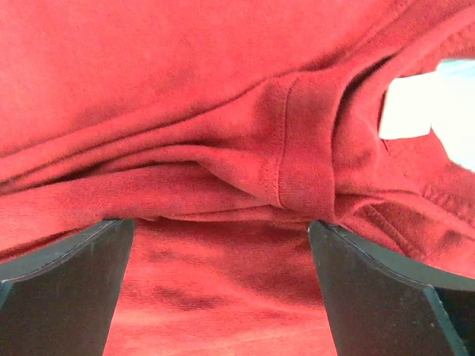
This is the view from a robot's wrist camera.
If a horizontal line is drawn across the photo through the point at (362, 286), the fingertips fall above it.
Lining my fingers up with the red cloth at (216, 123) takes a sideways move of 0.1 cm to the left.
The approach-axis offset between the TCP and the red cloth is 2.5 cm.
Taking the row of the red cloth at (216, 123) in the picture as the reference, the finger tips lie below it.
